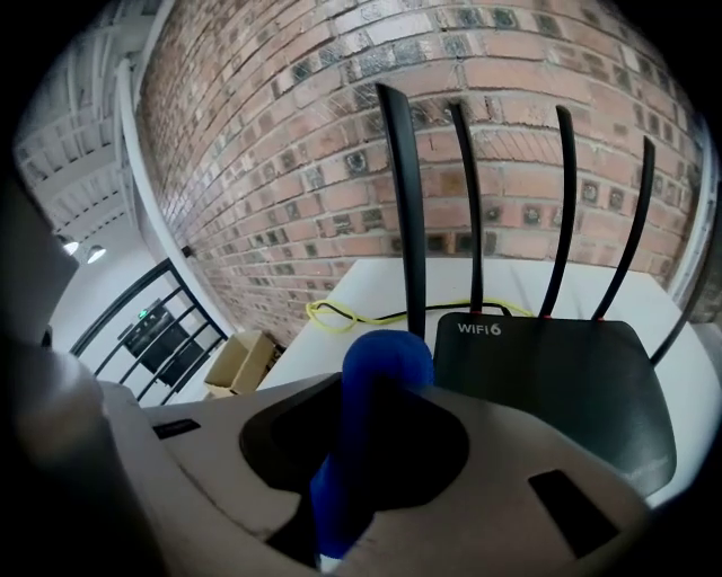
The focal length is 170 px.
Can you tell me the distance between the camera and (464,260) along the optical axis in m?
0.32

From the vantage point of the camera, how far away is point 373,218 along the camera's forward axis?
1.187 ft

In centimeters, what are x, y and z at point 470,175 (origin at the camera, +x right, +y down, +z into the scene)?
(8.4, -8.6, 10.2)

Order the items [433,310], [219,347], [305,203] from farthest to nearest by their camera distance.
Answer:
[219,347] → [305,203] → [433,310]

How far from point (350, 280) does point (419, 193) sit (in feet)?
0.97

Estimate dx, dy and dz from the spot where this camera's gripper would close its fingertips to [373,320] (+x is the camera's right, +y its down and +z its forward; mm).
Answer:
(27, -7, 135)

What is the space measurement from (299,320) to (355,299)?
1.949ft

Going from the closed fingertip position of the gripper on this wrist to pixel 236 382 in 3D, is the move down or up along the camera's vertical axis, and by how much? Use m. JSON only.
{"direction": "down", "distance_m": 0.462}

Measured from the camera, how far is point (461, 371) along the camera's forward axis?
0.12 m

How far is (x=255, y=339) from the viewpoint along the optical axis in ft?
3.47

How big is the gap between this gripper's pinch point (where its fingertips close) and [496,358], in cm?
12.1

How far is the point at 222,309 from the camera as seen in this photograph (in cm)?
116.5

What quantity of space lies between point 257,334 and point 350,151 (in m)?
1.16

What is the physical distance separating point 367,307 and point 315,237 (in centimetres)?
28.5

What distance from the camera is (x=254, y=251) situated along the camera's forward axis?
0.62m

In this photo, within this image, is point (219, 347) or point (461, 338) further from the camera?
point (219, 347)

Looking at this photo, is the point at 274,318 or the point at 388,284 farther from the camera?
the point at 274,318

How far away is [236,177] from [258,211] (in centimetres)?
14.6

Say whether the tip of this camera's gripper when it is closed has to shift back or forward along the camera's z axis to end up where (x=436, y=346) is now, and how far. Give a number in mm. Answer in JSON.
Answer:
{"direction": "forward", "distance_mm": 36}

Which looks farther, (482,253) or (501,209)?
(501,209)

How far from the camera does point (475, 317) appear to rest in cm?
15.2

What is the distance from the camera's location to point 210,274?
3.415ft

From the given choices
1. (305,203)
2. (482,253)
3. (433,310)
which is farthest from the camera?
(305,203)

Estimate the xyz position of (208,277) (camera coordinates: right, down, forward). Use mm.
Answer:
(-1219, -85, 1107)

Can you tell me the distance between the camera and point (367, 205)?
35.0cm

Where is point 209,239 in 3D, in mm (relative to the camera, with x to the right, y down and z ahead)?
(-829, -270, 743)

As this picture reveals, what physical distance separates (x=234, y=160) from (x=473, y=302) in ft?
2.31
